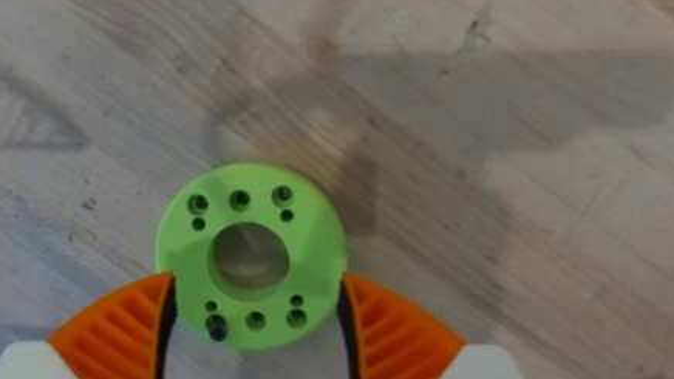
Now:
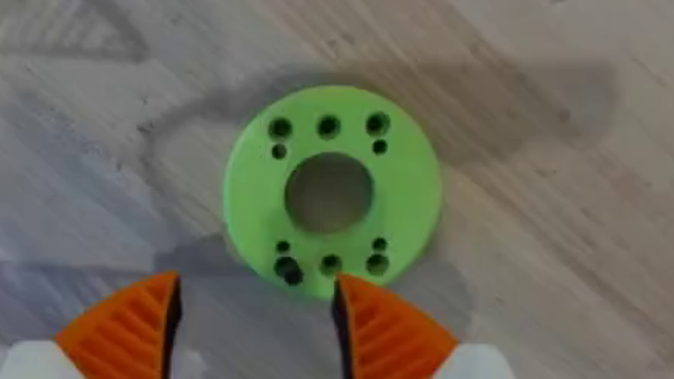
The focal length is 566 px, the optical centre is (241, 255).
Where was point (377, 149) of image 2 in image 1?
[285, 217]
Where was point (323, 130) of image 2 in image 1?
[237, 203]
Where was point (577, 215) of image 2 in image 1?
[484, 263]
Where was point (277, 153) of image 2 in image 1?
[197, 225]
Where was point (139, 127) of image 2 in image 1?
[84, 204]
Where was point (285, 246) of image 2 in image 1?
[213, 306]
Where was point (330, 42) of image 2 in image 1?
[241, 121]
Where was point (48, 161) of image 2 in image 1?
[10, 237]
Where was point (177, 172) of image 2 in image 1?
[120, 241]
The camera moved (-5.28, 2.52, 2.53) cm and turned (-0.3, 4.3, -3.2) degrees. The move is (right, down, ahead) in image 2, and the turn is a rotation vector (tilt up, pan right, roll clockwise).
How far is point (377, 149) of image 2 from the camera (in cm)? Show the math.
Same point in image 1: (285, 217)
Lens distortion: small
Without the rotation = (285, 217) rotated by (0.3, -4.3, 3.2) degrees = (245, 215)
Parallax in x = 245 - 377 = -132 px
Pixels from centre = 245 - 241 = 4 px
Depth = (focal length * move right - pixels from centre * move ahead) / parallax = (566 * (-5.28) - 4 * 2.53) / (-132) = (-2988.48 - 10.12) / (-132) = -2998.6 / (-132) = 22.7 cm
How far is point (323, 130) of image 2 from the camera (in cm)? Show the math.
Same point in image 1: (237, 203)
Lens distortion: small
Without the rotation = (237, 203) rotated by (0.3, -4.3, 3.2) degrees = (197, 199)
Parallax in x = 197 - 323 = -126 px
Pixels from centre = 197 - 241 = -44 px
Depth = (focal length * move right - pixels from centre * move ahead) / parallax = (566 * (-5.28) - (-44) * 2.53) / (-126) = (-2988.48 - (-111.32)) / (-126) = -2877.16 / (-126) = 22.8 cm
